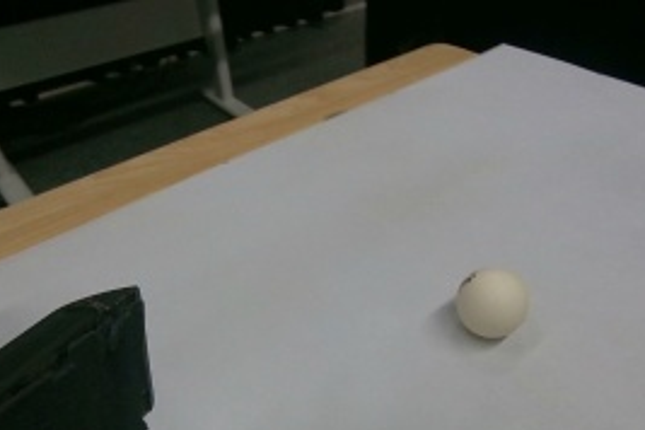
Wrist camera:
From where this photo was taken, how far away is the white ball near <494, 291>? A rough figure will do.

The depth is 28cm.

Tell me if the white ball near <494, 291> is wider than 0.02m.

Yes.

